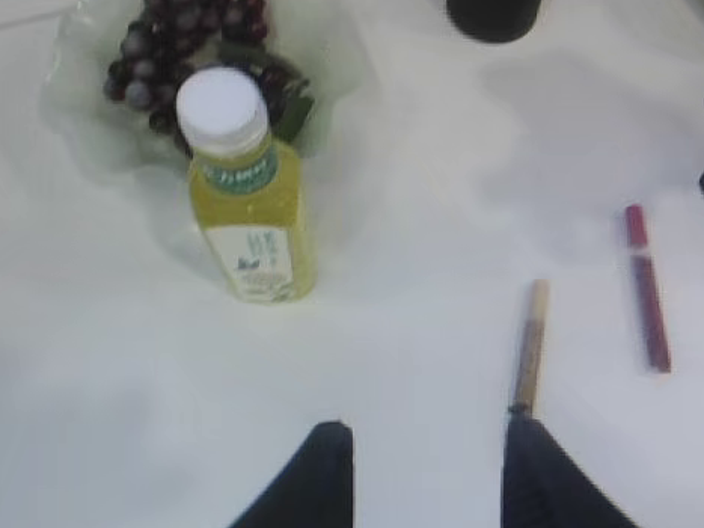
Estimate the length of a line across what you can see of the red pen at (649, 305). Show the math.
Real span ≈ 12.8 cm
Endpoints: (631, 205), (661, 371)
Apparent span = √((661 − 631)² + (371 − 205)²) = 169 px
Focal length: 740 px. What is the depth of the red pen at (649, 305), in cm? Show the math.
Depth = focal length × real span ÷ apparent span = 740 × 12.8 ÷ 169 = 56.0 cm
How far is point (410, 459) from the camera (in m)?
0.489
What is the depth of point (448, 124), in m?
0.592
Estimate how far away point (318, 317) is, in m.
0.524
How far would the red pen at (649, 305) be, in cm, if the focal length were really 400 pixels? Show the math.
Depth = focal length × real span ÷ apparent span = 400 × 12.8 ÷ 169 = 30.3 cm
